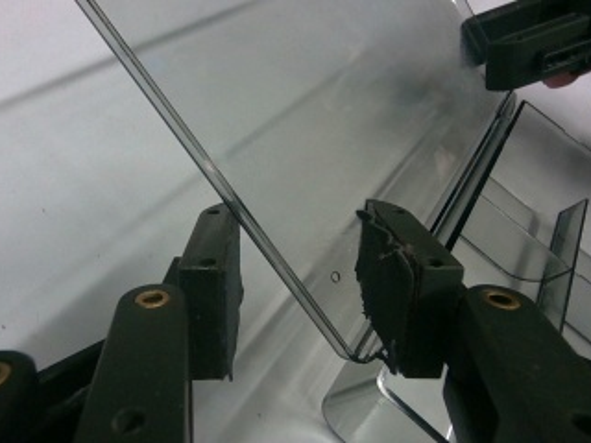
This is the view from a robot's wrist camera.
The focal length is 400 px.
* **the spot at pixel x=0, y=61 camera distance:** 15.7 centimeters
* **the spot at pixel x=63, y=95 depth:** 16.1 centimeters
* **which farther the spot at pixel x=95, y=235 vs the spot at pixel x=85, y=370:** The spot at pixel x=95, y=235
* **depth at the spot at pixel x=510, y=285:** 20.2 centimeters
